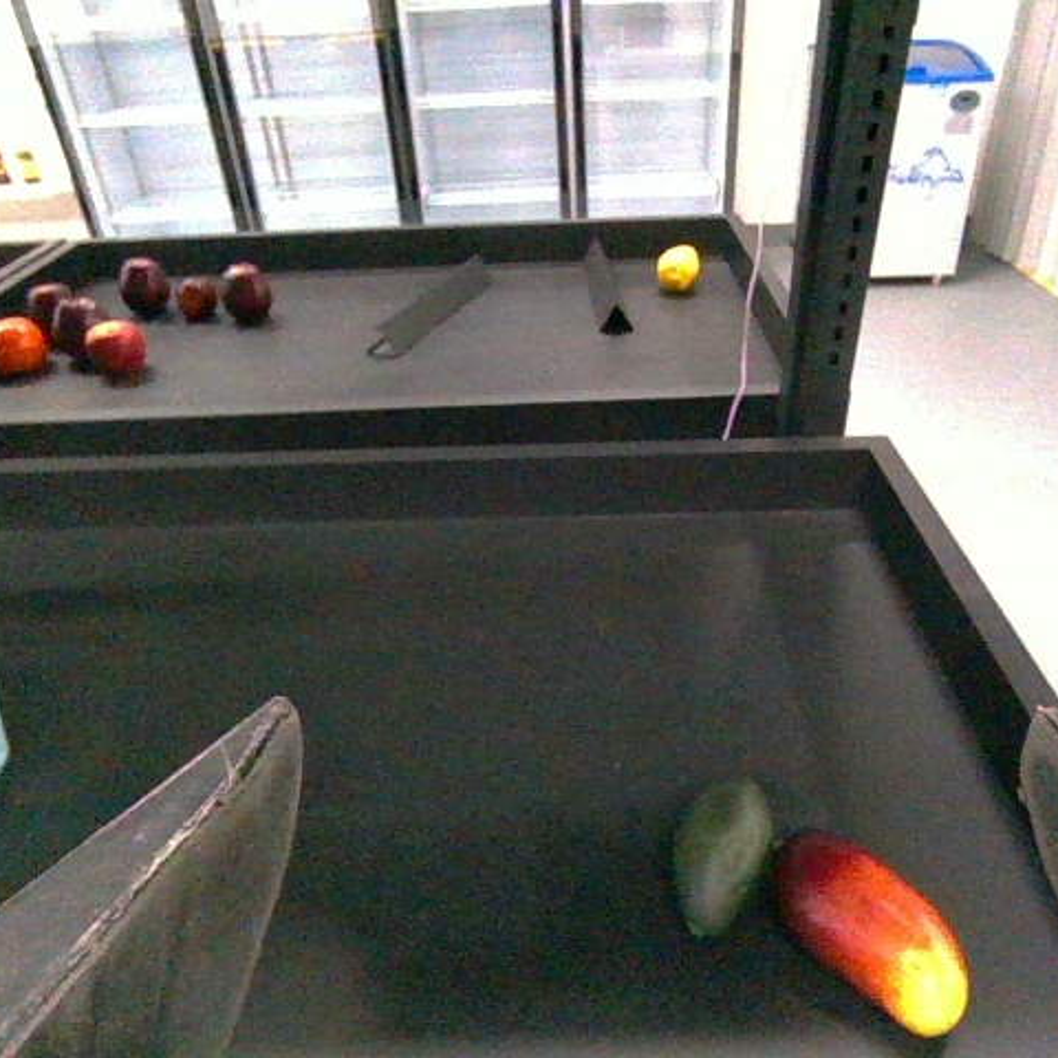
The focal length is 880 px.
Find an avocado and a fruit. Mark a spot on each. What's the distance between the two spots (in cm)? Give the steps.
Avocado: at (719, 858), depth: about 50.0 cm
Fruit: at (869, 931), depth: about 46.0 cm
Gap across the image: about 7.7 cm
Depth gap = 50.0 - 46.0 = 4.0 cm
Total distance = sqrt(gap across the image^2 + depth gap^2) = sqrt(7.7^2 + 4.0^2) = 8.7 cm
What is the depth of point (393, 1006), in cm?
48.0
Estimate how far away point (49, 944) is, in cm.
6.3
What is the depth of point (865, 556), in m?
0.832
